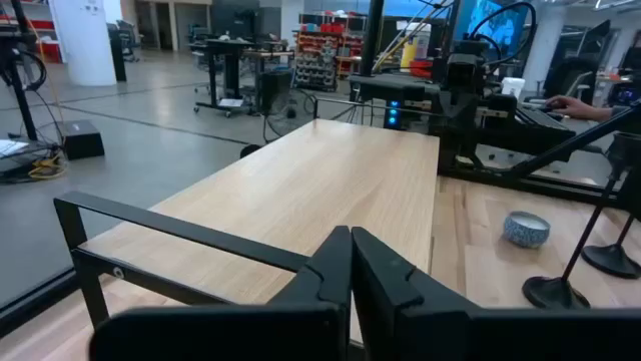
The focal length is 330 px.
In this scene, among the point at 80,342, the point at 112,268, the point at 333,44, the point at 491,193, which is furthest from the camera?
the point at 333,44

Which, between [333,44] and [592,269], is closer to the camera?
[592,269]

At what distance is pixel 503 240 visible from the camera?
511mm

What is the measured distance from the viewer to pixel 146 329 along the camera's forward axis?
36mm

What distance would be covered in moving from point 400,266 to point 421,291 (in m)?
0.012

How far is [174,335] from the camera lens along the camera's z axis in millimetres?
36

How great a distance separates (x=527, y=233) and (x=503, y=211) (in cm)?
9.6

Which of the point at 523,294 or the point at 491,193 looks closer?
the point at 523,294

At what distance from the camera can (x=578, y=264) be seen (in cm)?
47.3

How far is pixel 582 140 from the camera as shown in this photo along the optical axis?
634mm

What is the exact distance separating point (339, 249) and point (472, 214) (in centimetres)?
55.7

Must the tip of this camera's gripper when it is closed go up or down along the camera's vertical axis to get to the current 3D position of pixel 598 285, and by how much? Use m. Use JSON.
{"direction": "down", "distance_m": 0.117}

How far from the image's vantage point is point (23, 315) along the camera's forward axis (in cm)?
32.3

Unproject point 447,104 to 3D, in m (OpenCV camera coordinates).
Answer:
(0.197, -0.126, 0.516)

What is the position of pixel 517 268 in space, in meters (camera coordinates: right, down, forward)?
(0.271, 0.118, 0.449)

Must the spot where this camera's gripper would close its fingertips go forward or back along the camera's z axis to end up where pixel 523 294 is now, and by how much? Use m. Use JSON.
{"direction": "forward", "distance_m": 0.298}

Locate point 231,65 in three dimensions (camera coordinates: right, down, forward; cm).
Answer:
(-97.4, -125.6, 344.0)

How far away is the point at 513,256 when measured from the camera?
47.5cm

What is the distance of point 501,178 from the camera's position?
0.689 meters

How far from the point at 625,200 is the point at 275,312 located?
0.826 meters

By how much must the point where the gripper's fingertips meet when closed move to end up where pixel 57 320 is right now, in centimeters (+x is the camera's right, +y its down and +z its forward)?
(-28.1, 12.0, 21.7)

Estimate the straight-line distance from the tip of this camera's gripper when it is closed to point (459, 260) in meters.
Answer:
0.401

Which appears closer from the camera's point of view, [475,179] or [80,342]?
[80,342]

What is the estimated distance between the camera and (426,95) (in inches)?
23.26

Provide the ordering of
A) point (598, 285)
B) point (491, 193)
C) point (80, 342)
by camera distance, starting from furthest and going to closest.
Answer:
point (491, 193) > point (598, 285) > point (80, 342)

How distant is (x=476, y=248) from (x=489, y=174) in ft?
0.881
